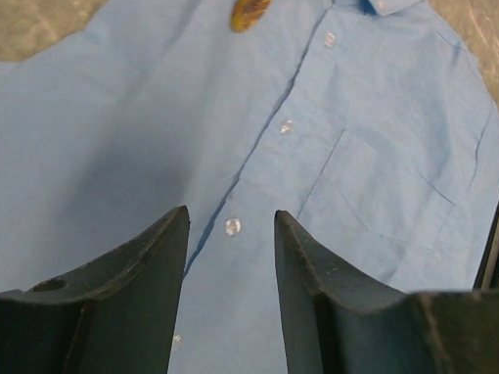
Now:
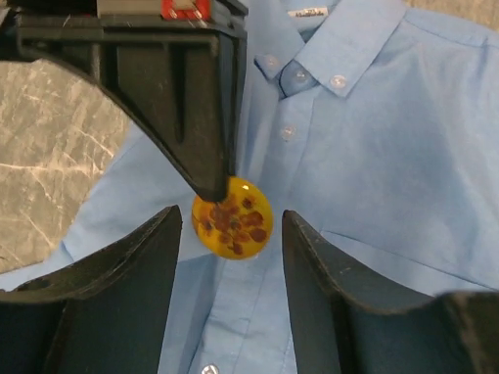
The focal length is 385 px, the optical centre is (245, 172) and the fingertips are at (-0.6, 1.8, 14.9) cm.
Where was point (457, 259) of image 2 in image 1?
[429, 177]
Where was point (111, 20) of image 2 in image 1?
out of view
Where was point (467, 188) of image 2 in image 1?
[450, 129]
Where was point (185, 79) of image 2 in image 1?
out of view
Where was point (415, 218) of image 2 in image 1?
[409, 142]
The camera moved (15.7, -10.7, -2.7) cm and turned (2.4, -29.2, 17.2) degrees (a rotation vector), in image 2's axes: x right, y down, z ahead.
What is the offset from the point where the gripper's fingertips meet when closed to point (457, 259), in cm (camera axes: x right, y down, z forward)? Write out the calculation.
In image 1: (429, 177)
Lens distortion: small
Corrected for the turn = (429, 177) rotated by (-2.4, 29.2, -17.2) degrees = (774, 75)
Parallax in x = 774 - 457 = 317 px
Pixels from centre = 774 - 245 = 529 px
Depth = (focal length * move right - pixels from centre * move ahead) / parallax = (385 * 15.7 - 529 * (-2.7)) / 317 = (6044.5 - (-1428.3)) / 317 = 7472.8 / 317 = 23.6 cm
Right of the camera: about 13.2 cm
Down from the camera: about 5.4 cm
From the fingertips = (right, down, depth) - fingertips = (13.2, 5.4, 23.6) - (-0.6, 1.8, 14.9) = (13.8, 3.6, 8.7) cm
Between the fingers? no
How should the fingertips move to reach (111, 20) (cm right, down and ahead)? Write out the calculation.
In image 1: out of view, so can't triangulate
Depth: about 15.3 cm
Right of the camera = (x - centre x) * depth / focal length = (111 - 245) * 15.3 / 385 = -5.3 cm
Down from the camera = (y - centre y) * depth / focal length = (20 - 172) * 15.3 / 385 = -6.0 cm
From the fingertips = (right, down, depth) - fingertips = (-5.3, -6.0, 15.3) - (-0.6, 1.8, 14.9) = (-4.7, -7.8, 0.4) cm
Between the fingers? no
